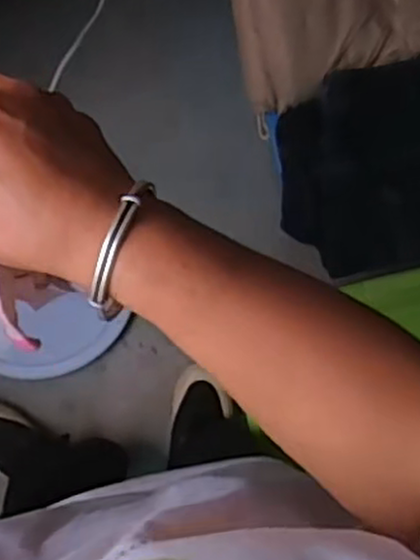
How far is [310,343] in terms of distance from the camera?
31.3cm

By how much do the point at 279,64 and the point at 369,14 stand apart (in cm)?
12.3

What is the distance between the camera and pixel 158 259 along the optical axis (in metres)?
0.308

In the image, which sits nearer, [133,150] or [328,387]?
[328,387]

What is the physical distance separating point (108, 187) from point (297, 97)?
62.9 cm

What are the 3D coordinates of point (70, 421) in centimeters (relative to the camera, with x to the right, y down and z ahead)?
(-23.2, 23.8, 127.4)

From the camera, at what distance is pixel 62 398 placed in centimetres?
127.6

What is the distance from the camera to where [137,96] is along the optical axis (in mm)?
1323

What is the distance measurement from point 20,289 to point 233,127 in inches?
37.54

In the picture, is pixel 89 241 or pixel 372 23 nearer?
pixel 89 241

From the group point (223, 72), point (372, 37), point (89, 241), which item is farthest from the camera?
point (223, 72)

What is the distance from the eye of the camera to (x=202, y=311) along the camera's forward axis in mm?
312

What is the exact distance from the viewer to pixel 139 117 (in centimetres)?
134.1

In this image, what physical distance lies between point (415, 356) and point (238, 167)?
1.025 m

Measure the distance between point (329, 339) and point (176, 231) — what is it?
0.080 meters

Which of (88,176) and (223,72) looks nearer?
(88,176)

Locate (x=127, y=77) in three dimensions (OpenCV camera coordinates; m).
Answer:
(-0.143, -0.355, 1.310)

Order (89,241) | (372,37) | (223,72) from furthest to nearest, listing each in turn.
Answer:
(223,72), (372,37), (89,241)

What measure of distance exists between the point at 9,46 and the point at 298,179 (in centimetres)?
74.3

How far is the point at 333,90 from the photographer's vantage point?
2.831 ft

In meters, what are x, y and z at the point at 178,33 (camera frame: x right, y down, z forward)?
(-0.051, -0.413, 1.247)

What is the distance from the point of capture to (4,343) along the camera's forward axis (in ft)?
4.130

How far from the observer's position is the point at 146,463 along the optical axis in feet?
4.323
